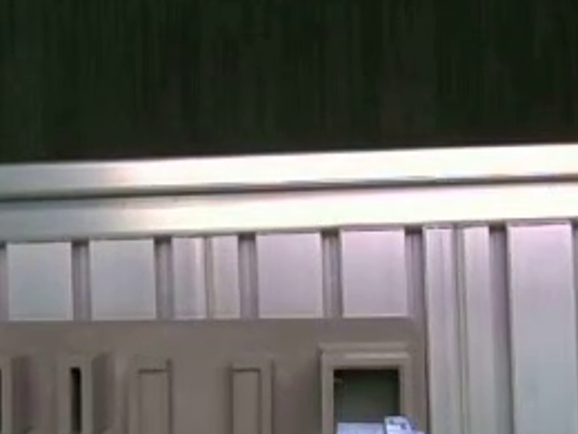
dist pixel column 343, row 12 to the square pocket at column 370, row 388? 3.1 ft
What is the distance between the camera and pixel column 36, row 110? 4.2 ft
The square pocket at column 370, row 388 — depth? 1.3 ft
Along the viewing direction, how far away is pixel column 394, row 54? 4.1 ft
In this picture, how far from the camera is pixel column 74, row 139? 4.2 ft
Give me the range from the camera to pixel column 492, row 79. 4.1 ft
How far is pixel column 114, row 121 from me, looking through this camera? 4.2 ft
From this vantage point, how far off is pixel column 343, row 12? 4.1 ft
